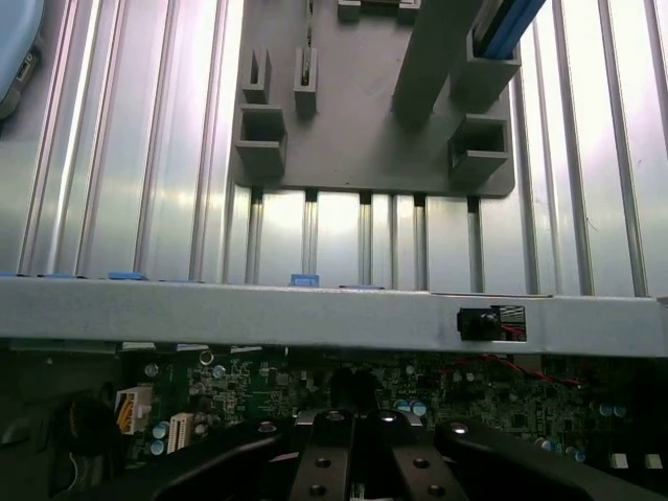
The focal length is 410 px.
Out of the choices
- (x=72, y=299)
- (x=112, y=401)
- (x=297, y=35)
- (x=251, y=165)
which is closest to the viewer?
(x=72, y=299)

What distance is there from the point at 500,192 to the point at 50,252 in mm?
325

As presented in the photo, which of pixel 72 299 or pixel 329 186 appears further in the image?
pixel 329 186

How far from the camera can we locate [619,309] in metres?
0.117

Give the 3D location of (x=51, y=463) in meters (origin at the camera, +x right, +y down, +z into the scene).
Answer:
(-0.132, 0.100, 0.189)

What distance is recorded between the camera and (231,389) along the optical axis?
0.823ft

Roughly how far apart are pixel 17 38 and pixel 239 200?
19.6 cm

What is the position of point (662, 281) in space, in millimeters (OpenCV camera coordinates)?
(238, 23, 295)

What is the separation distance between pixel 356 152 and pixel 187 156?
0.127m

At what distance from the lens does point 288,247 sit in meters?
0.293

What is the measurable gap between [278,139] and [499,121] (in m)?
0.147

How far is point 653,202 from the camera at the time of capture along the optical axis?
30.8cm

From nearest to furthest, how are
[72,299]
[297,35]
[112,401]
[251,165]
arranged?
[72,299], [112,401], [251,165], [297,35]

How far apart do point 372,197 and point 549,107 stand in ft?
0.532

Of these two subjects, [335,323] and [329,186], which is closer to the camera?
[335,323]

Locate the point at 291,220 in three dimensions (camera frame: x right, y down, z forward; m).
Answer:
(-0.031, -0.022, 0.298)

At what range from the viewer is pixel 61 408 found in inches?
7.61

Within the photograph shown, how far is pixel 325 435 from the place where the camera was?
0.322ft

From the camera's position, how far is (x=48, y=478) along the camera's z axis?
0.187 metres

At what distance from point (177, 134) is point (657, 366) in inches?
14.21

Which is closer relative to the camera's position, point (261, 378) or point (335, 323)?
point (335, 323)

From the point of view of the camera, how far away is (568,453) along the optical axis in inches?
9.71

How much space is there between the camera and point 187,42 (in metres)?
0.329
